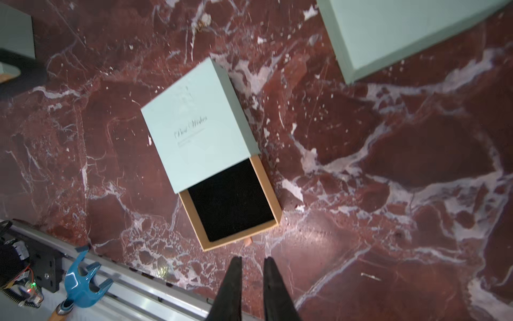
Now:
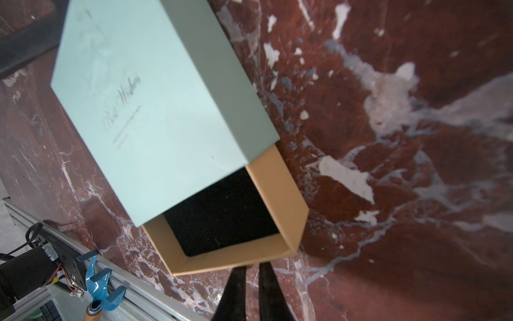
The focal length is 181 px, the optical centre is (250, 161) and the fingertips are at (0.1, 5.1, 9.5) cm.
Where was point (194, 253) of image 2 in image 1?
[216, 238]
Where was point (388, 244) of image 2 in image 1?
[308, 221]
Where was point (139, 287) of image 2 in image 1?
[131, 277]
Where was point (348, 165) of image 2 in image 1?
[294, 184]
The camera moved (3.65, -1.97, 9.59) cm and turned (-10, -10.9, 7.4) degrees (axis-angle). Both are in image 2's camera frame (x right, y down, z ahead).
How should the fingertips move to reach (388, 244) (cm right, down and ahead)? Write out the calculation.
In image 1: (308, 221)
Lens distortion: small
Without the rotation = (308, 221) rotated by (10, 10.9, -7.4) degrees = (351, 181)
Shift in y = 181 - 244 = -63 px
Pixels from centre = 181 - 161 = 20 px
Depth = (focal length * move down - pixels from centre * move ahead) / shift = (181 * (-1.97) - 20 * 9.59) / (-63) = (-356.57 - 191.8) / (-63) = -548.37 / (-63) = 8.7 cm
Right of the camera: about 6.7 cm
Down from the camera: about 3.8 cm
Offset = (right, down, depth) - fingertips = (6.7, 3.8, 8.7) - (0.1, 5.1, 9.5) = (6.6, -1.3, -0.8) cm
Between the fingers? no
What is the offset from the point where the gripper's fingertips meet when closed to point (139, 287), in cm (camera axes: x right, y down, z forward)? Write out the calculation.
In image 1: (131, 277)
Lens distortion: small
Without the rotation = (131, 277) rotated by (10, 10.9, -7.4) degrees = (194, 239)
Shift in x = 194 - 139 = 55 px
Pixels from centre = 194 - 250 = -56 px
Depth = (focal length * move right - pixels from centre * move ahead) / shift = (181 * 3.65 - (-56) * 9.59) / 55 = (660.65 - (-537.04)) / 55 = 1197.69 / 55 = 21.8 cm
Right of the camera: about -13.4 cm
Down from the camera: about 14.2 cm
Offset = (right, down, depth) - fingertips = (-13.4, 14.2, 21.8) - (0.1, 5.1, 9.5) = (-13.5, 9.1, 12.3) cm
Between the fingers? no
